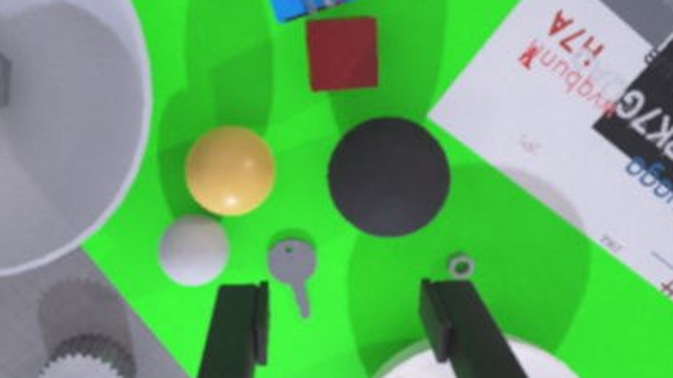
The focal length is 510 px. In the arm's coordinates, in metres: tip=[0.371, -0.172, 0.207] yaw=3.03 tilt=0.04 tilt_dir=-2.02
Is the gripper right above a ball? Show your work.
Ball: at (389, 177)
Where the gripper would land: (310, 124)
Offset right in the image ≈ 0.030 m
Offset up in the image ≈ -0.010 m
Image right, in the arm's axes = (cos(yaw), sin(yaw)) = (cos(3.03), sin(3.03)) = (-0.994, 0.111)
Image up, in the arm's axes = (-sin(yaw), cos(yaw)) = (-0.111, -0.994)
Move = offset right · image right + offset up · image up = 0.030 · (-0.994, 0.111) + (-0.010) · (-0.111, -0.994) = (-0.029, 0.013) m
New position = tip + move = (0.371, -0.172) + (-0.029, 0.013) = (0.342, -0.159) m
Length of the move = √((-0.029)² + 0.013²) = 0.032 m
Lined up (within 0.02 m)? 0.032 ≥ 0.02, so no
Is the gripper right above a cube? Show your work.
Cube: at (342, 52)
Where the gripper would land: (310, 124)
Offset right in the image ≈ 0.013 m
Offset up in the image ≈ 0.039 m
Image right, in the arm's axes = (cos(yaw), sin(yaw)) = (cos(3.03), sin(3.03)) = (-0.994, 0.111)
Image up, in the arm's axes = (-sin(yaw), cos(yaw)) = (-0.111, -0.994)
Move = offset right · image right + offset up · image up = 0.013 · (-0.994, 0.111) + 0.039 · (-0.111, -0.994) = (-0.017, -0.037) m
New position = tip + move = (0.371, -0.172) + (-0.017, -0.037) = (0.354, -0.209) m
Length of the move = √((-0.017)² + (-0.037)²) = 0.041 m
Lined up (within 0.02 m)? 0.041 ≥ 0.02, so no
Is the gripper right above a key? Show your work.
Key: at (293, 267)
Where the gripper would land: (310, 124)
Offset right in the image ≈ -0.010 m
Offset up in the image ≈ -0.081 m
Image right, in the arm's axes = (cos(yaw), sin(yaw)) = (cos(3.03), sin(3.03)) = (-0.994, 0.111)
Image up, in the arm's axes = (-sin(yaw), cos(yaw)) = (-0.111, -0.994)
Move = offset right · image right + offset up · image up = -0.010 · (-0.994, 0.111) + (-0.081) · (-0.111, -0.994) = (0.019, 0.079) m
New position = tip + move = (0.371, -0.172) + (0.019, 0.079) = (0.390, -0.093) m
Length of the move = √(0.019² + 0.079²) = 0.081 m
Lined up (within 0.02 m)? 0.081 ≥ 0.02, so no
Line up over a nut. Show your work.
Nut: at (463, 269)
Where the gripper would land: (310, 124)
Offset right in the image ≈ 0.084 m
Offset up in the image ≈ -0.084 m
Image right, in the arm's axes = (cos(yaw), sin(yaw)) = (cos(3.03), sin(3.03)) = (-0.994, 0.111)
Image up, in the arm's axes = (-sin(yaw), cos(yaw)) = (-0.111, -0.994)
Move = offset right · image right + offset up · image up = 0.084 · (-0.994, 0.111) + (-0.084) · (-0.111, -0.994) = (-0.074, 0.093) m
New position = tip + move = (0.371, -0.172) + (-0.074, 0.093) = (0.297, -0.079) m
Length of the move = √((-0.074)² + 0.093²) = 0.119 m
Lined up already (within 0.02 m)? 0.119 ≥ 0.02, so no
